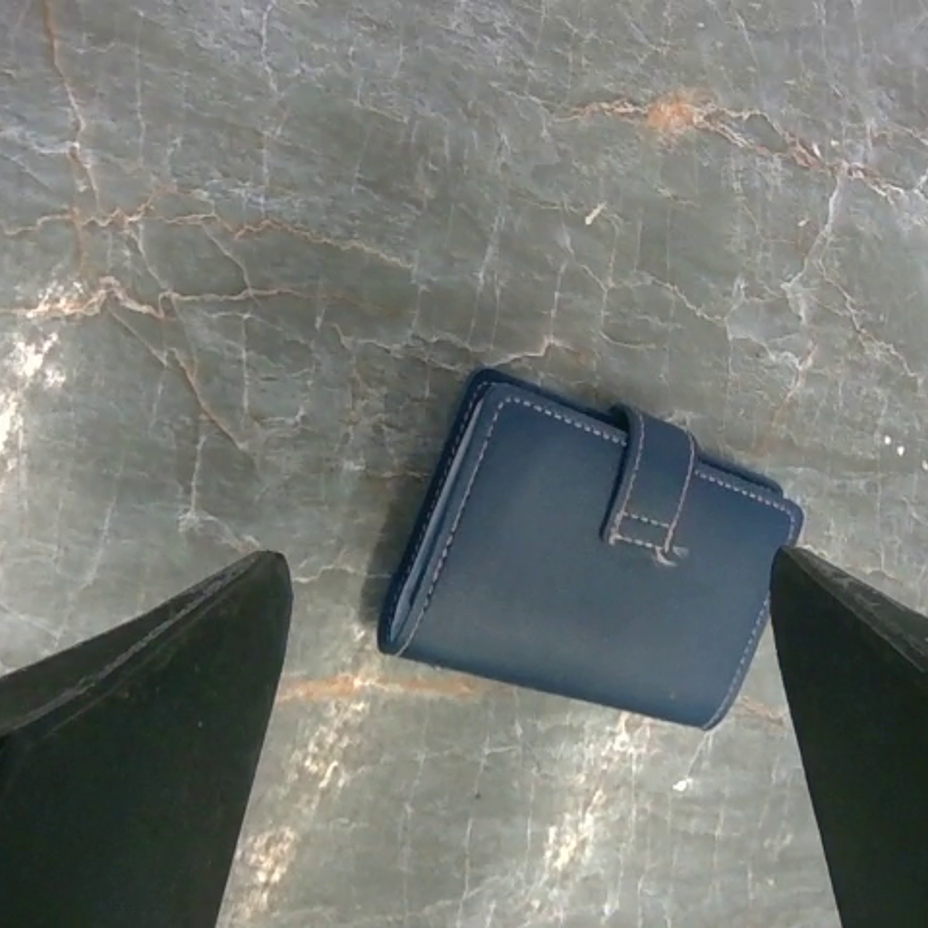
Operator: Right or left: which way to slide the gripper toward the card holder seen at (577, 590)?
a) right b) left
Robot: a) right
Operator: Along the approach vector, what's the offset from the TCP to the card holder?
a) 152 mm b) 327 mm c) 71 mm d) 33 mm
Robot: d) 33 mm
